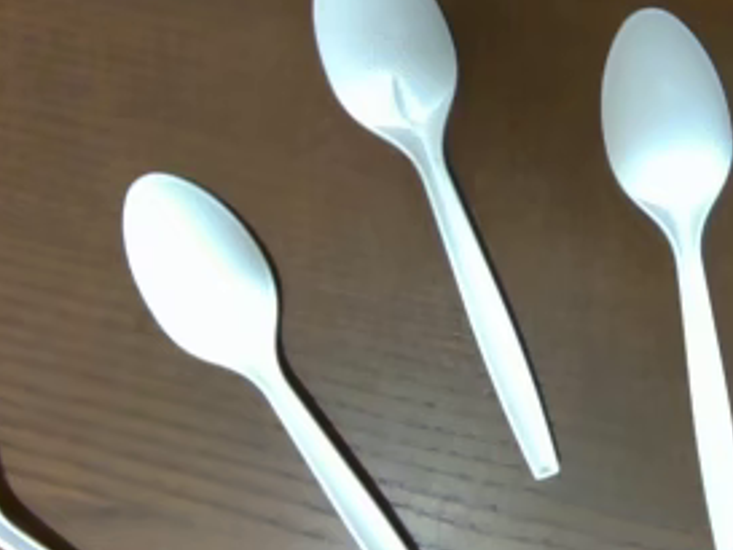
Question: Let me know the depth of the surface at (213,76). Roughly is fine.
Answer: It's about 27cm away.

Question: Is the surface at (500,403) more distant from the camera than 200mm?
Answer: Yes

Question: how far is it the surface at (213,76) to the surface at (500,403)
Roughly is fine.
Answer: Looks like 13cm.

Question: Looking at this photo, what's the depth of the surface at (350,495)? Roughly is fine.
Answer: The surface at (350,495) sits about 27cm away.

